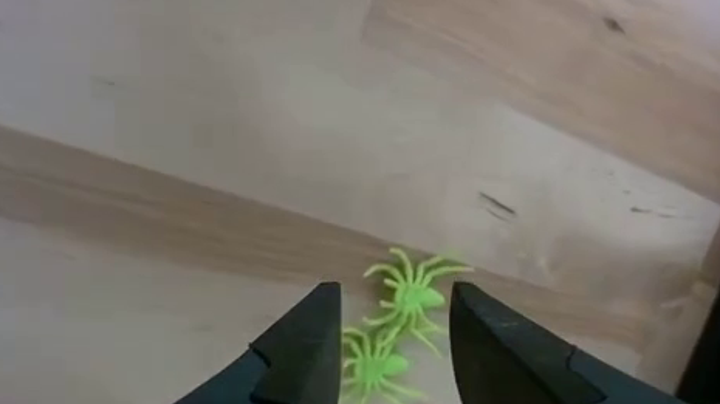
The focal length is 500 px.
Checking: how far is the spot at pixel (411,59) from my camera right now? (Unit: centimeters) 12.6 centimeters
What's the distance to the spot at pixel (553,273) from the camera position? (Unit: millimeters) 149 millimeters
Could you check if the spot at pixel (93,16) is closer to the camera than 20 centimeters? yes
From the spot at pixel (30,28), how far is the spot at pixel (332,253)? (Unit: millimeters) 80 millimeters
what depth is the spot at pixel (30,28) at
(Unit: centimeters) 10.2 centimeters
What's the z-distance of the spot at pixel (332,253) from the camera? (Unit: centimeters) 12.7 centimeters
